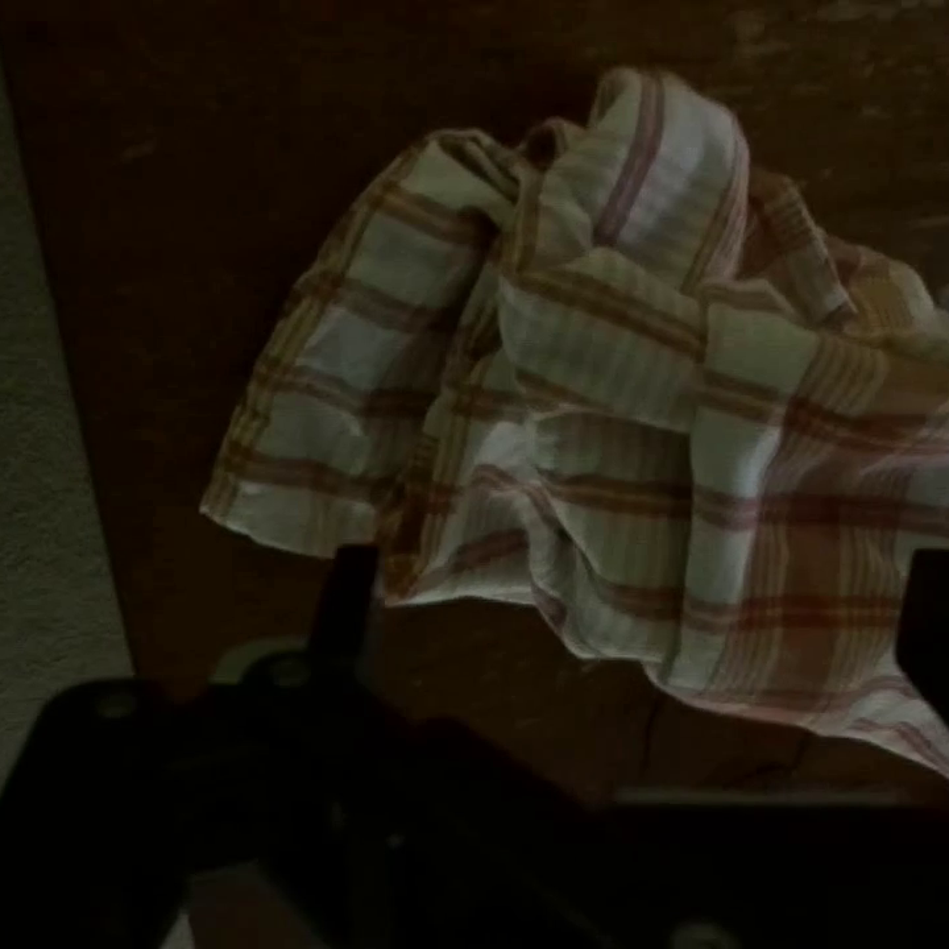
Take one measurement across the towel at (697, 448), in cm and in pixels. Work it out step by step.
Real size ≈ 15.2 cm
Endpoints: (599, 658), (808, 215)
Size in the image = √((808 - 599)² + (658 - 215)²) = 490 px
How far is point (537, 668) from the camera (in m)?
0.380
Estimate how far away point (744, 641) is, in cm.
26.9
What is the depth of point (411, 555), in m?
0.284
